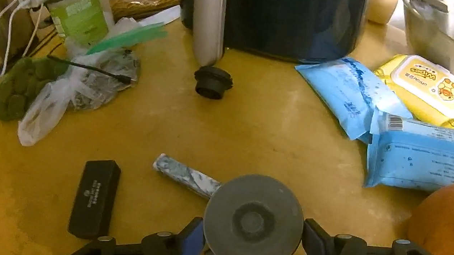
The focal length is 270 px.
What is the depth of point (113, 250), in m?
0.076
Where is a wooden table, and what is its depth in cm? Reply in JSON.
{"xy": [258, 132], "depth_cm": 24.8}
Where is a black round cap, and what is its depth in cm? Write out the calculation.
Pixel: (212, 83)
Edge pixels: (196, 82), (232, 82)
Size in the image = 232 - 196 = 36 px
Actual size ≈ 3.6 cm
Distance from the camera = focal length · actual size / size in the image = 270 · 3.6 / 36 = 27.0 cm
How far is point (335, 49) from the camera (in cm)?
29.2
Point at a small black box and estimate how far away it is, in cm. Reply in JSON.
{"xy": [94, 199], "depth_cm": 18.5}
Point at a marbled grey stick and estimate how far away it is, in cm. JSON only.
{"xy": [185, 175], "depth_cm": 20.8}
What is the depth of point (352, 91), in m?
0.260
